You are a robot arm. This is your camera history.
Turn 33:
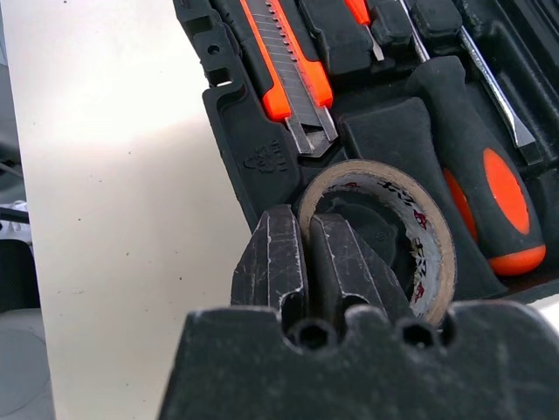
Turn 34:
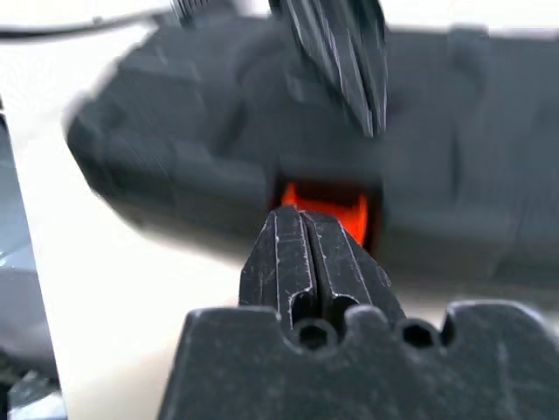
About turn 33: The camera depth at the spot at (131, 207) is 5.8 inches.
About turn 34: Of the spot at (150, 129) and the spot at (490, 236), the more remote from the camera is the spot at (150, 129).
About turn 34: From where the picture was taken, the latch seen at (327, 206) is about 4.7 inches away.
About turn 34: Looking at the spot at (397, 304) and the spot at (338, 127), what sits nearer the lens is the spot at (397, 304).
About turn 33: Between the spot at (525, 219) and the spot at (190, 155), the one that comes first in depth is the spot at (525, 219).
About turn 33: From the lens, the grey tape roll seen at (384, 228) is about 5.1 inches away.
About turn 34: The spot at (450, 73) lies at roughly 5.9 inches from the camera.
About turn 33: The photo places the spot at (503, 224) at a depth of 4.9 inches.
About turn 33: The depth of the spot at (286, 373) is 2.1 inches.
